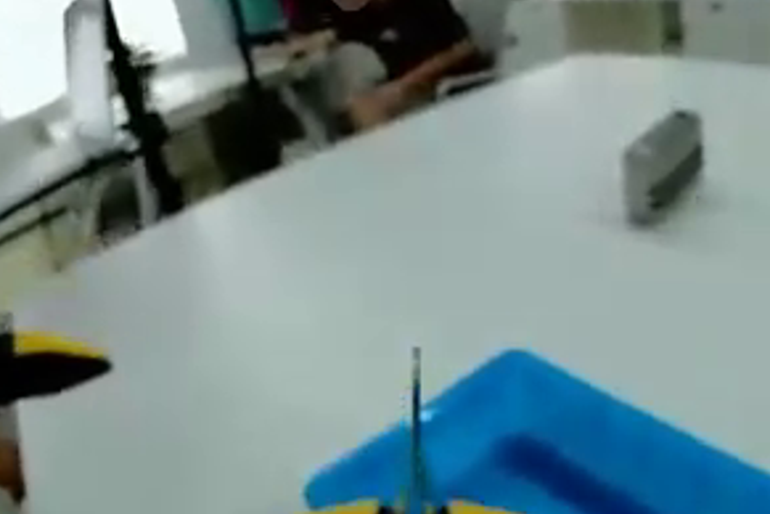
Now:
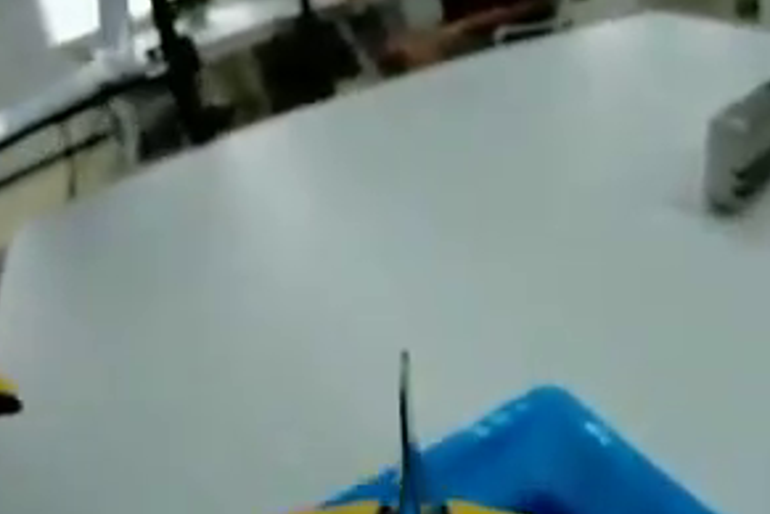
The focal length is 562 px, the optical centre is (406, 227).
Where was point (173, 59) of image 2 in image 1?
[142, 133]
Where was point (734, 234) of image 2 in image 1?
[651, 239]
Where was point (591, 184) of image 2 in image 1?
[527, 214]
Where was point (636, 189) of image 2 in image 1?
[565, 214]
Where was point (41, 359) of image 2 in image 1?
[68, 401]
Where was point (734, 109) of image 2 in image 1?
[643, 140]
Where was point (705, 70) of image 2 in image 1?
[625, 104]
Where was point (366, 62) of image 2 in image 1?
[311, 125]
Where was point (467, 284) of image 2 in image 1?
[432, 303]
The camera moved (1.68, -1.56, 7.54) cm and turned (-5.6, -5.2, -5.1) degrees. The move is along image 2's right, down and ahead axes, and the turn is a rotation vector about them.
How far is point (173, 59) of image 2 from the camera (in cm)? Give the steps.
Match in image 1: (142, 133)
Lens distortion: too large to triangulate
Depth: about 79.1 cm
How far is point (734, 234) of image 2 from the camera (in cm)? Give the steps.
Match in image 1: (651, 239)
Lens distortion: too large to triangulate
Depth: about 32.2 cm
